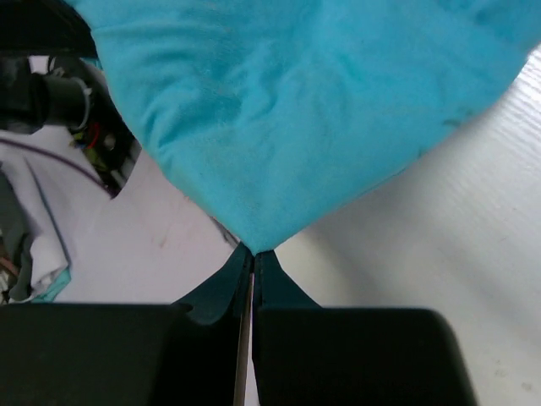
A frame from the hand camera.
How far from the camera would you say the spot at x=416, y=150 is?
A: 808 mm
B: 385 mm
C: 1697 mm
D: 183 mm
D: 183 mm
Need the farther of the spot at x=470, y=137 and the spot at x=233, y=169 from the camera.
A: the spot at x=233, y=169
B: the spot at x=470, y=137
B: the spot at x=470, y=137
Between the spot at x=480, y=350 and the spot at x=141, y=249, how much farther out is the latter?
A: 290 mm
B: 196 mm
B: 196 mm
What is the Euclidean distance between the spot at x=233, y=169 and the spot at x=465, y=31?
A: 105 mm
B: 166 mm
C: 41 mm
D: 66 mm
B: 166 mm
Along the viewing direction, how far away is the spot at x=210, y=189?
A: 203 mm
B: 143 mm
B: 143 mm
